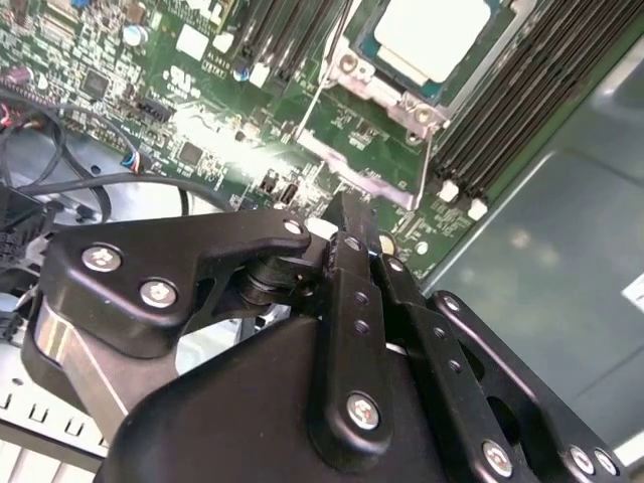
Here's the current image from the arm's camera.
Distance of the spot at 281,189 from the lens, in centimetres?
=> 22.6 centimetres.
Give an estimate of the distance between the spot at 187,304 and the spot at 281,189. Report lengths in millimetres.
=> 160 millimetres.
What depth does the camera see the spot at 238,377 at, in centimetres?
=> 6.5 centimetres.
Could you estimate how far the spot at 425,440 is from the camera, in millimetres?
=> 71 millimetres.
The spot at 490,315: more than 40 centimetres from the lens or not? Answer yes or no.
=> No.
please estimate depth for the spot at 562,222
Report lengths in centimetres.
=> 18.3 centimetres.
